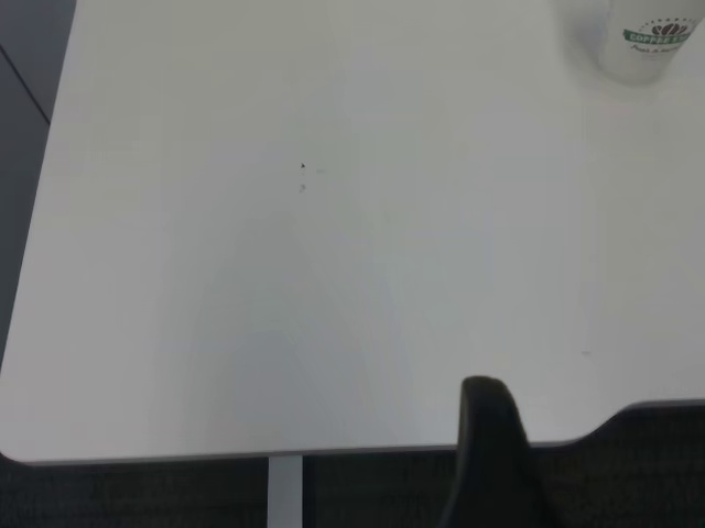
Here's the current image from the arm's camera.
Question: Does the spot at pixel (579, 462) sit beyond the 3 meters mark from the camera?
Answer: Nope.

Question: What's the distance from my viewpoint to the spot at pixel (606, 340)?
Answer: 0.493 meters.

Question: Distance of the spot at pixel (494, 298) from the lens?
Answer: 0.510 meters.

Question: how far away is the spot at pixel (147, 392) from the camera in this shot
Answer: 0.482 meters.

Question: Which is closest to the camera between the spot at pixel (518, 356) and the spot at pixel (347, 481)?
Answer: The spot at pixel (518, 356).

